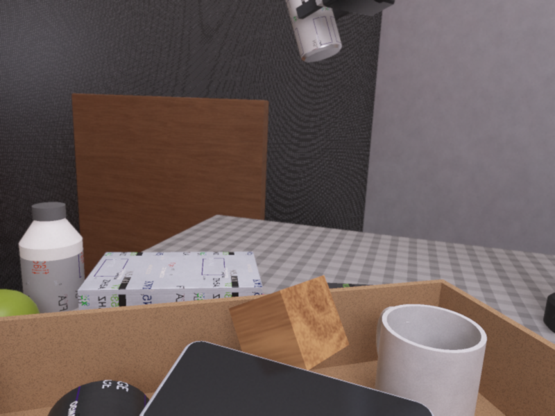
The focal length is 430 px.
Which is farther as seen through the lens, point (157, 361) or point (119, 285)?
point (119, 285)

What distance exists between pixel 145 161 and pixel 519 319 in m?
1.567

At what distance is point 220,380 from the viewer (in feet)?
0.773

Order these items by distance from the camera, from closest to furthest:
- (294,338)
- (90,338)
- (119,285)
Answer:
(294,338) < (90,338) < (119,285)

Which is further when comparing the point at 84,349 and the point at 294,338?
the point at 84,349

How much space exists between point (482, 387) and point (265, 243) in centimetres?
44.5

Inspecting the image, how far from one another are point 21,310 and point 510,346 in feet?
1.292

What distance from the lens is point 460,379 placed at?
25.9cm

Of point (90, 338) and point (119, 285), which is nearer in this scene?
point (90, 338)

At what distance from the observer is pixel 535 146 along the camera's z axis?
8.246 feet

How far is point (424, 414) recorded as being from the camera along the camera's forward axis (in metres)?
0.234

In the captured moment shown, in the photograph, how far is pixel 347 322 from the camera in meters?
0.378

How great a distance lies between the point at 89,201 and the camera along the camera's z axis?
6.295 feet

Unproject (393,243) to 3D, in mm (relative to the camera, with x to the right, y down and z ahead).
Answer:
(209, 64, 783)

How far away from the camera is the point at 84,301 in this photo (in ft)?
1.225

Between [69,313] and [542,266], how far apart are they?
27.06 inches

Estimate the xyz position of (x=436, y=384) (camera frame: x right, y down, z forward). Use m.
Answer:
(0.095, 0.106, 0.259)

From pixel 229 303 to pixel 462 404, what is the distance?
175mm

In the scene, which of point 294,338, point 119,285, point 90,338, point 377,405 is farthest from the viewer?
point 119,285

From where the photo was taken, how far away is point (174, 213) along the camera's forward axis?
1.800 metres

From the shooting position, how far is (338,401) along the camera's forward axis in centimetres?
23.4

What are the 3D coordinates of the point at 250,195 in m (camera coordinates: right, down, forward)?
(-0.104, -0.050, 1.680)

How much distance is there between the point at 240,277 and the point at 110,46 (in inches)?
104.53
